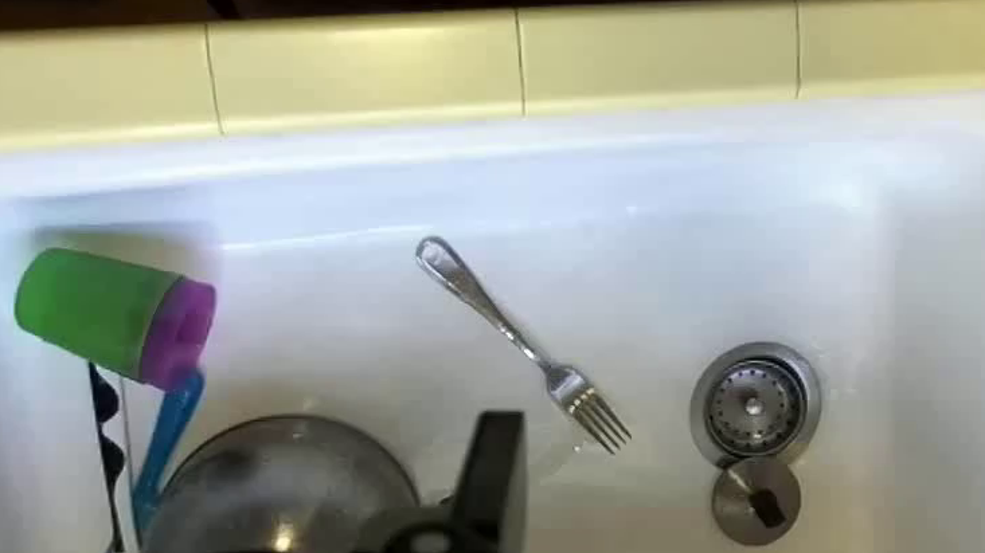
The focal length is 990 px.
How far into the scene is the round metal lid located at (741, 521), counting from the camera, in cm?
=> ~80.6 centimetres
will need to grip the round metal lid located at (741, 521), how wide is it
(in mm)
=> ~74 millimetres
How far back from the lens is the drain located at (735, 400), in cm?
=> ~79.2 centimetres
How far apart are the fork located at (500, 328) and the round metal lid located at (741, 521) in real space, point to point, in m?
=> ~0.256 metres
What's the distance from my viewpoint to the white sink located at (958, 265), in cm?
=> ~72.3 centimetres
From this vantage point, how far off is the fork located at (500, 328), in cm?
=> ~73.4 centimetres
